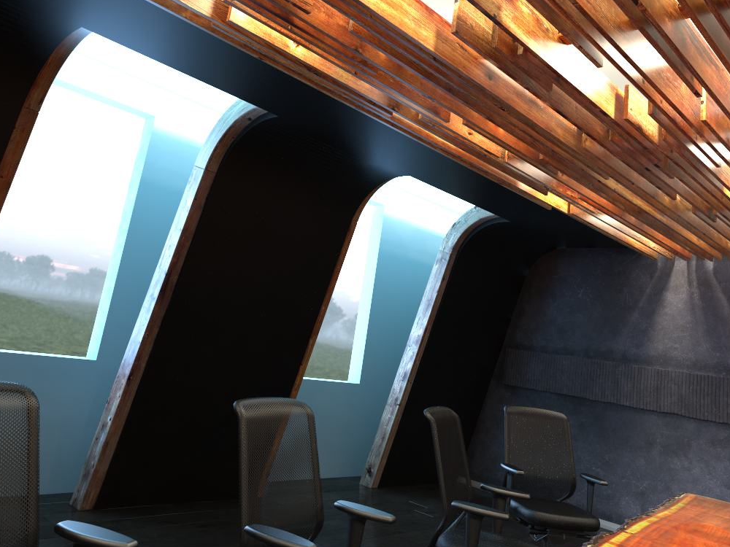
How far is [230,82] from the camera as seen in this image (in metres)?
4.05

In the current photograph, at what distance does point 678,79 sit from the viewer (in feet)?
10.5

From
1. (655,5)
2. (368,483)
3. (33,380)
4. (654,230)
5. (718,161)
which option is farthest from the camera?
(368,483)

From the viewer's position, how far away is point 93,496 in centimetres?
517

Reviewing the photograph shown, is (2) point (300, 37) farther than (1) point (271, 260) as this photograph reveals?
No

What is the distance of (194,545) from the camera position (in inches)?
188

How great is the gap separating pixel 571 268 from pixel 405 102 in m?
5.07

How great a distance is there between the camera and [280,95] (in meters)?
4.16

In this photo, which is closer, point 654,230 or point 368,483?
point 654,230

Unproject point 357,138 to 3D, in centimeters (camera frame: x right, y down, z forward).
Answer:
(-6, -104, 483)

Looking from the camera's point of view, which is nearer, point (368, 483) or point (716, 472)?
point (716, 472)

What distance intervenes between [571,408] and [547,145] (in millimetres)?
4609

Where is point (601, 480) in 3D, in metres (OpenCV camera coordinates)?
(1.74, 1.50, 4.97)

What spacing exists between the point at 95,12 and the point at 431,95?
190cm

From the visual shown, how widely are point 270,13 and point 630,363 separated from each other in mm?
6130

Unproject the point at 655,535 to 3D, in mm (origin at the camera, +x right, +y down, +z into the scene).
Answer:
(1444, 1289, 3411)

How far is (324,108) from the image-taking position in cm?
428

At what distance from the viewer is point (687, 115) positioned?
3.30 metres

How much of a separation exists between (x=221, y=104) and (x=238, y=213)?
148 centimetres

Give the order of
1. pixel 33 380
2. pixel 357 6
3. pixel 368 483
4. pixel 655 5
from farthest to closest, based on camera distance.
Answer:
pixel 368 483
pixel 33 380
pixel 357 6
pixel 655 5

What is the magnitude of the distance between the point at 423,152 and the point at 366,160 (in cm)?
65

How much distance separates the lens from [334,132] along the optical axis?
477 cm

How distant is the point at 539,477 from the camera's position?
5.25 metres
